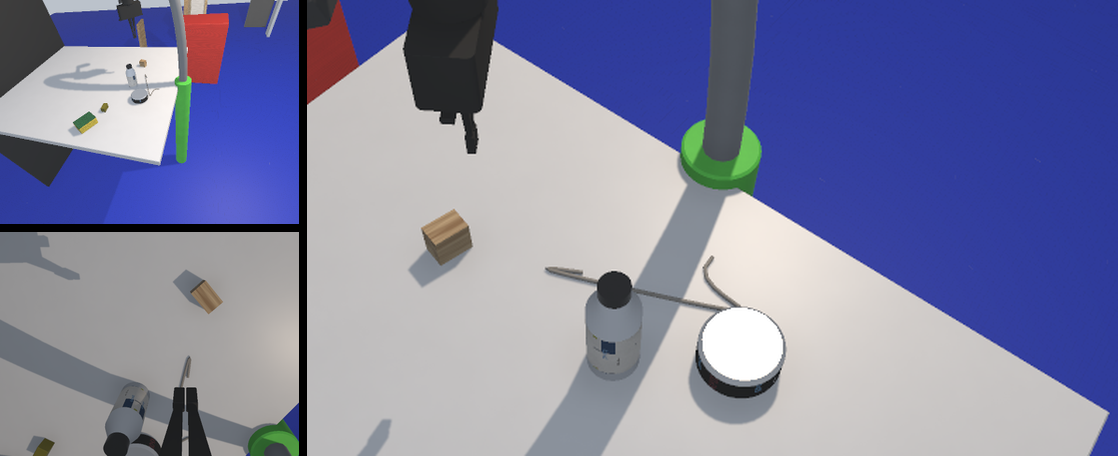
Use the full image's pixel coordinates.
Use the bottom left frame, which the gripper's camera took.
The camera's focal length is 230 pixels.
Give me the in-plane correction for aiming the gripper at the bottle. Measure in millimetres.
left 78, down 104

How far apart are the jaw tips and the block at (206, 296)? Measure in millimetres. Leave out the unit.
179

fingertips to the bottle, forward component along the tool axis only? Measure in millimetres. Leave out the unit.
103

